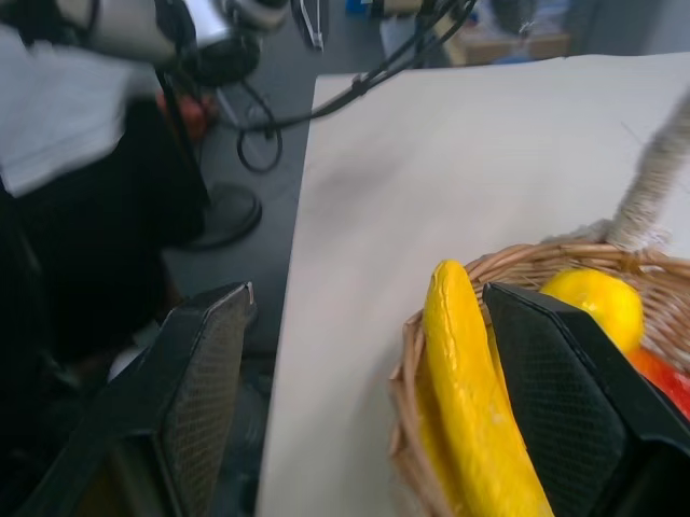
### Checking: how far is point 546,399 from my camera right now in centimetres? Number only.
7.4

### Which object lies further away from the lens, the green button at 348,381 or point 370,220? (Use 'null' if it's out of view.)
null

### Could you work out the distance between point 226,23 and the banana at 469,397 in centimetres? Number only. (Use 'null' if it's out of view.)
30.0

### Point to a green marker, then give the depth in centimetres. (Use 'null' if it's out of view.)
null

